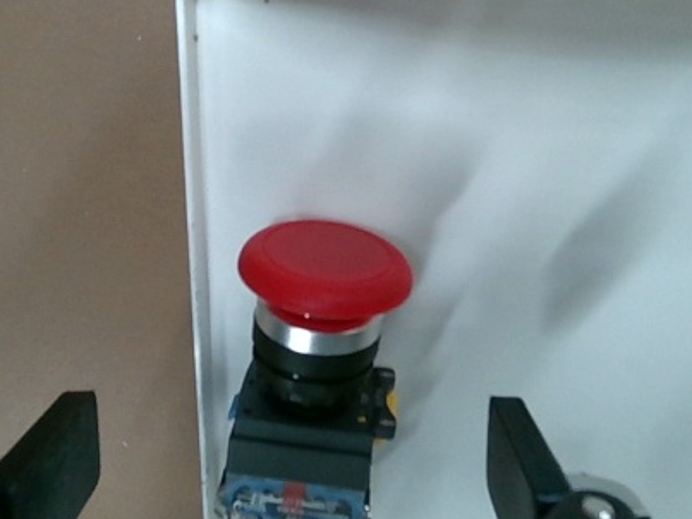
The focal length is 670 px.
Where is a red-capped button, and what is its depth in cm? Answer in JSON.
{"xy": [328, 275], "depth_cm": 15.9}
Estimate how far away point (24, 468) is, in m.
0.118
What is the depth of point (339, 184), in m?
0.175
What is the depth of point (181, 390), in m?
0.347
